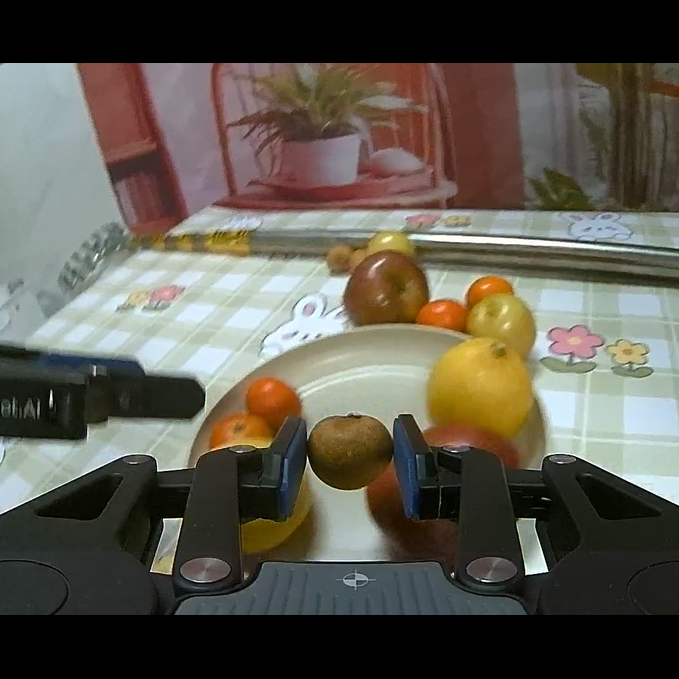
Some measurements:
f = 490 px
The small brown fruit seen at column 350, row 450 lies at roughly 129mm from the camera.
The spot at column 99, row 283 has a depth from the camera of 602mm.
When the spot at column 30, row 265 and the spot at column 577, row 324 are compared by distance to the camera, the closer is the spot at column 577, row 324.
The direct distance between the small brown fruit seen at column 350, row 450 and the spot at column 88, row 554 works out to 81mm.
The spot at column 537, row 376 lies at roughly 305mm from the camera.
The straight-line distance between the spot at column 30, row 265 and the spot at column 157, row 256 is 1072mm.
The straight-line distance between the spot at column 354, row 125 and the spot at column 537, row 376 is 593mm.
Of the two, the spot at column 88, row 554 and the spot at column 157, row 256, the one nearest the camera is the spot at column 88, row 554.
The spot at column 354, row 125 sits 750mm from the camera.
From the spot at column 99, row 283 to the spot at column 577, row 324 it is 572mm.
